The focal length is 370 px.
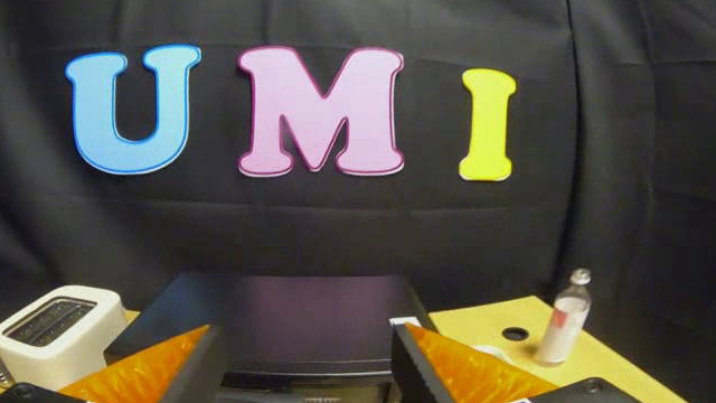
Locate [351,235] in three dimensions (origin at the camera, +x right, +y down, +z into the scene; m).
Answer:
(-0.013, 0.089, 0.827)

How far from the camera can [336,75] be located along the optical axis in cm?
77.3

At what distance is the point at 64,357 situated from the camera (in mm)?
263

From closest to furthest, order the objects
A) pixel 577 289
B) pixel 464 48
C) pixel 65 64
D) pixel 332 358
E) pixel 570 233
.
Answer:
pixel 332 358 → pixel 577 289 → pixel 65 64 → pixel 464 48 → pixel 570 233

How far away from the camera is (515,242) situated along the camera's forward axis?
3.149 ft

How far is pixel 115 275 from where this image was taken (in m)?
0.693

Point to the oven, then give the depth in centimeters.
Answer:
[297,390], 26.6 centimeters

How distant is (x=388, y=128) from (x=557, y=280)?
78.9cm

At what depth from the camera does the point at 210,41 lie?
0.689m

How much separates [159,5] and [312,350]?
2.809 feet

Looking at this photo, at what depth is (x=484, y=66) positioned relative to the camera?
0.868 m

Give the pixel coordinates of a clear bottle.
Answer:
(564, 318)

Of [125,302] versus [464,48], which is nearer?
[125,302]

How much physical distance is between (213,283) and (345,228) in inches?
16.26

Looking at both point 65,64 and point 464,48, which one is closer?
point 65,64

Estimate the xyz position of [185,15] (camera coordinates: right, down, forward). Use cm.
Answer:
(-37.9, -48.5, 66.1)

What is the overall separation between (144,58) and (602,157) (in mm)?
1269

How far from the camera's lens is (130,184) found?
68.2cm

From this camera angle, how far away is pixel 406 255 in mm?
871

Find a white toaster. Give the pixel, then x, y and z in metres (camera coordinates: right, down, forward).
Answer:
[59, 333], at (-0.329, 0.183, 0.289)
